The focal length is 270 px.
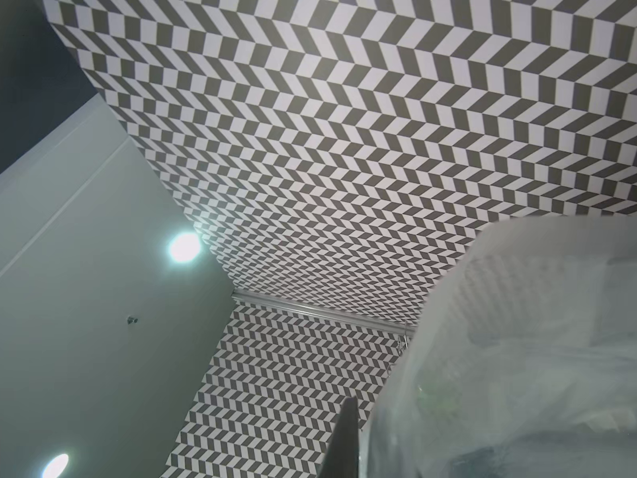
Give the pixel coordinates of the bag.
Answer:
(552,352)

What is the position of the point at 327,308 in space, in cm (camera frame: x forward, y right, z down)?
(88.7, 3.4, 21.7)

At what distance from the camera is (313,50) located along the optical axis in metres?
0.311

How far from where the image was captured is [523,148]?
33.7 centimetres

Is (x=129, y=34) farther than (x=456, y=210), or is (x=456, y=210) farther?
(x=456, y=210)

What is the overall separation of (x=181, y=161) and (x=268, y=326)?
1.790 feet

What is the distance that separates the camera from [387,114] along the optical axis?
1.135 ft

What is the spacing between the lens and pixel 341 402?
78.2 centimetres

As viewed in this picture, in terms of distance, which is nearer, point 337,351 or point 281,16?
point 281,16

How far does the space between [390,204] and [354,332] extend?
20.46 inches

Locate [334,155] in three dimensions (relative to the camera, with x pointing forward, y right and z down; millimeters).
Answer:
(415, 26, -120)

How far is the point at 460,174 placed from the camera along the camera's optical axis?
0.389 meters

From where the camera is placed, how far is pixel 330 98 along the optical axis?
34.8 centimetres

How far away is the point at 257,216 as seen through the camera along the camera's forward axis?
1.926 ft

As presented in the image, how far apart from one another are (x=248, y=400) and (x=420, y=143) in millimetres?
792

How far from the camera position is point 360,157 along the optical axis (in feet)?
1.336

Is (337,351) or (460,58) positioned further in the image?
(337,351)
